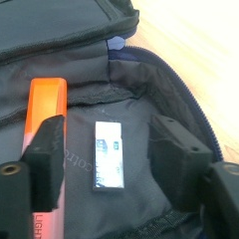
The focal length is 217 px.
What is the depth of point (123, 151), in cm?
14.4
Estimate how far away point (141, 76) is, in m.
0.16
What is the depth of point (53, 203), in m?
0.07
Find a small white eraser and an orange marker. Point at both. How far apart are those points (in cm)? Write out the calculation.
Small white eraser: pixel (107, 154), depth ≈ 13.2 cm
Orange marker: pixel (47, 101), depth ≈ 13.2 cm
Difference in the image plane ≈ 4.9 cm
Depth difference = 13.2 - 13.2 = 0.0 cm
Straight-line distance = √(difference in the image plane² + depth difference²) = √(4.9² + 0.0²) = 4.9 cm
